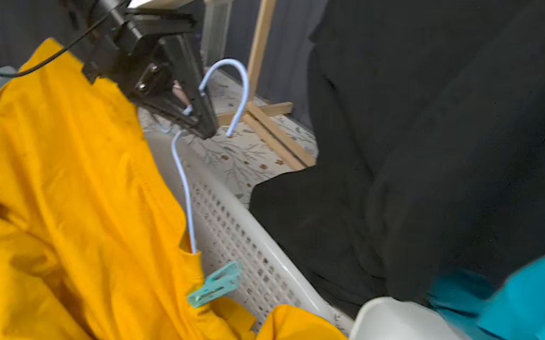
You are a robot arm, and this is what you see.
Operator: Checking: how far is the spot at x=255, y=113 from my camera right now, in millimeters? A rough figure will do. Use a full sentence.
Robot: In this image, the depth of the spot at x=255, y=113 is roughly 744 mm.
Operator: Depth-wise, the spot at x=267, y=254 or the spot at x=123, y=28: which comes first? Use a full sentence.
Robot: In the depth comparison of the spot at x=267, y=254 and the spot at x=123, y=28, the closer one is the spot at x=123, y=28.
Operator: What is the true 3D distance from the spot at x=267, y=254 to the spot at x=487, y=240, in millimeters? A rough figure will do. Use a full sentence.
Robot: The segment joining the spot at x=267, y=254 and the spot at x=487, y=240 has a length of 199 mm.
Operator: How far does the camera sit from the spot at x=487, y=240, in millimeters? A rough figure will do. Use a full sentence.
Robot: In this image, the depth of the spot at x=487, y=240 is roughly 328 mm.
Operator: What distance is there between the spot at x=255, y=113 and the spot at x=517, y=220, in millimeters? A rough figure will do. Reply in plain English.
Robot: Straight-line distance, the spot at x=255, y=113 to the spot at x=517, y=220: 516 mm.
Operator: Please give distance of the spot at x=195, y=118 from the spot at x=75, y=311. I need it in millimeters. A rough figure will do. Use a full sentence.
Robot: The spot at x=75, y=311 lies at a distance from the spot at x=195, y=118 of about 211 mm.
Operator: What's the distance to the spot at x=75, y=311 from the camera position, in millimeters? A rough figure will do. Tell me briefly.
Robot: The depth at the spot at x=75, y=311 is 322 mm.
